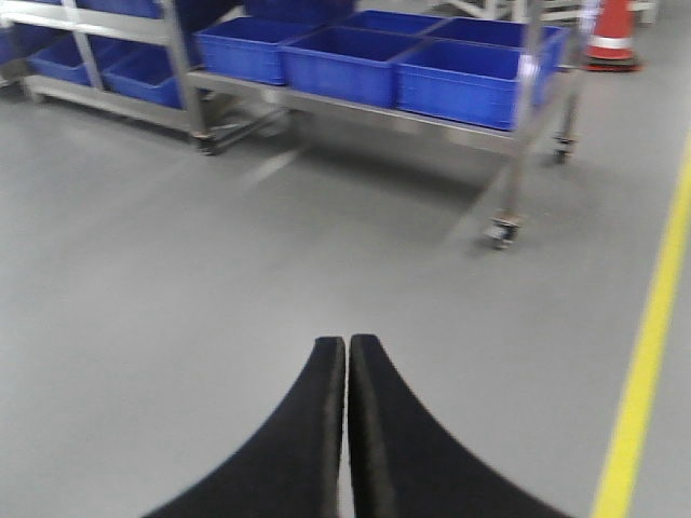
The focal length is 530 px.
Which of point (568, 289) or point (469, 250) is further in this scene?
point (469, 250)

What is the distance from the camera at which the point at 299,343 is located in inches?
48.07

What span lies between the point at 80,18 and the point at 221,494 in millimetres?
3059

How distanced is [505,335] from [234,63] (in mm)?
1546

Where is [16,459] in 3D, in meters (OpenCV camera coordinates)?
(-0.768, 0.510, 1.256)

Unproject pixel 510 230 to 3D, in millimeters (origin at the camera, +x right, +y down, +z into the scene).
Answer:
(570, -39, 1844)

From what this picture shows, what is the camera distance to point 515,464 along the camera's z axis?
121.3cm

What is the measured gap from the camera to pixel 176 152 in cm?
206.6

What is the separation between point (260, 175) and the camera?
74.32 inches

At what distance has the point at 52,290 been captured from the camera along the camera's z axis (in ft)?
4.620

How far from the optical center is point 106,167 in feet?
6.567

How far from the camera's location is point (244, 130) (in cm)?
215.5

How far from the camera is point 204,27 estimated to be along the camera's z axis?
2439mm

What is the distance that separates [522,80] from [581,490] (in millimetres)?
1095

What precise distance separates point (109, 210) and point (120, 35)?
119.8cm

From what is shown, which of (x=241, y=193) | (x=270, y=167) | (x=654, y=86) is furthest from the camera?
(x=654, y=86)

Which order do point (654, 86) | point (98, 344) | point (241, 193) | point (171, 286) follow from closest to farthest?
point (98, 344) → point (171, 286) → point (241, 193) → point (654, 86)

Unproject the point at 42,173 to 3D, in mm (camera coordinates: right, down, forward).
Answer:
(-1403, -319, 2497)

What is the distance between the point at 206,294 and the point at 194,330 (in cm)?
13.5

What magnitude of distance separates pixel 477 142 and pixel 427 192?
522mm

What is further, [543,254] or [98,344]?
[543,254]

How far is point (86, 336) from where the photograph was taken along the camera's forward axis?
4.178ft

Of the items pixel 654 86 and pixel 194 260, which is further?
pixel 654 86
